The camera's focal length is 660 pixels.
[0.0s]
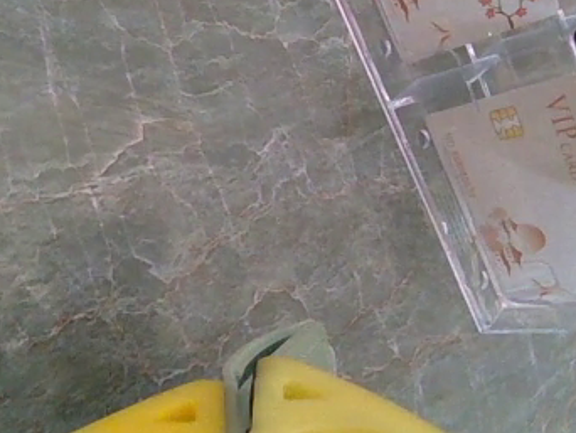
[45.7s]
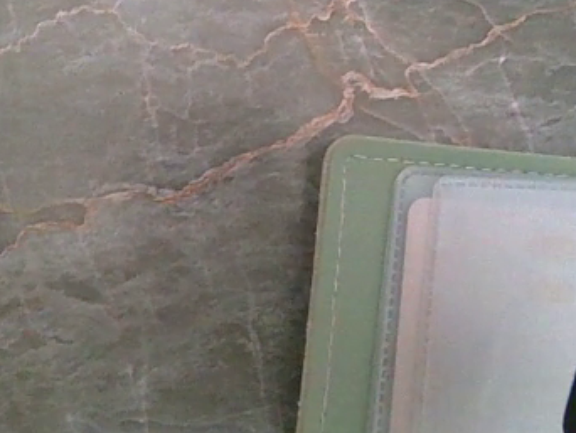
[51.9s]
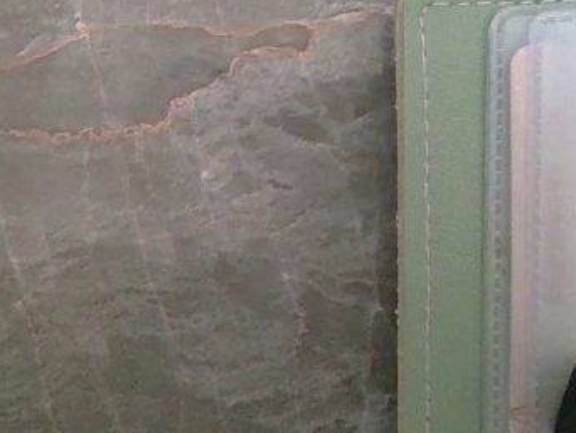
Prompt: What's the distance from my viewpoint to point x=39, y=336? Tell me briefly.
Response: The depth of point x=39, y=336 is 109 mm.

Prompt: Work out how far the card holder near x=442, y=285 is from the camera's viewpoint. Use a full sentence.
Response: The scene depth at the card holder near x=442, y=285 is 100 mm.

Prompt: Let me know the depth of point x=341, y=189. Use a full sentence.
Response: As far as I can tell, point x=341, y=189 is 105 mm from the camera.

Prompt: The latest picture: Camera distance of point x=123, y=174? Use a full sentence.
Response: Relative to the camera, point x=123, y=174 sits at a depth of 106 mm.

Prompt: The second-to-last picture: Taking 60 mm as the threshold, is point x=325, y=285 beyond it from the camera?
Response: Yep

